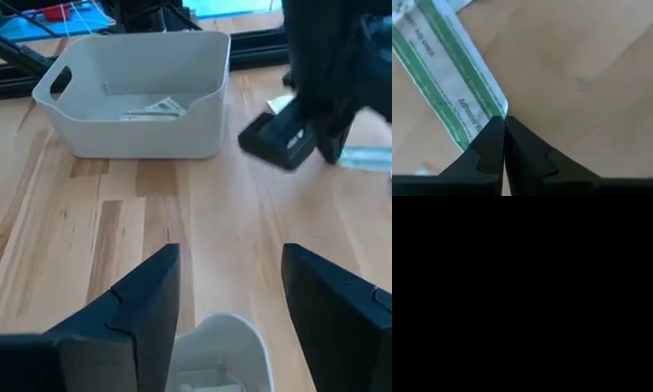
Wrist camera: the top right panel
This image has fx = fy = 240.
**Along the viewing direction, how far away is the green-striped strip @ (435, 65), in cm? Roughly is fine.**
11

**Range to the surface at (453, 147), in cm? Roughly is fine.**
11

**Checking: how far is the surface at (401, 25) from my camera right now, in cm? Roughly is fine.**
10

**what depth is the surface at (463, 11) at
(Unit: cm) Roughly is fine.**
10

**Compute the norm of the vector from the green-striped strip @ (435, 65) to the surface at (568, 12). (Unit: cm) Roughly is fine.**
6

